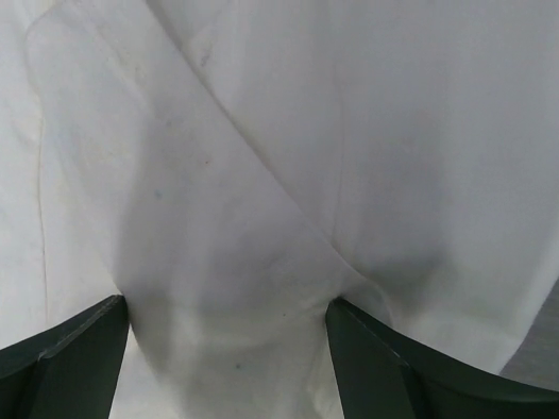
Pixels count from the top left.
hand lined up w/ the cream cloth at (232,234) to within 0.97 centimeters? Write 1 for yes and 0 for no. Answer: 0
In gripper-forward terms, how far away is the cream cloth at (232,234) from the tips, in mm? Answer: 13 millimeters.
